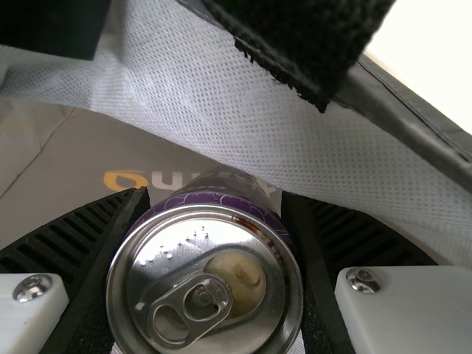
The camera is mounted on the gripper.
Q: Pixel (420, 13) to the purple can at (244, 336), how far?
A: 29.3 centimetres
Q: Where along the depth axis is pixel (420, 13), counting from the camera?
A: 24.5 centimetres
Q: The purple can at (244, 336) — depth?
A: 7.8 centimetres
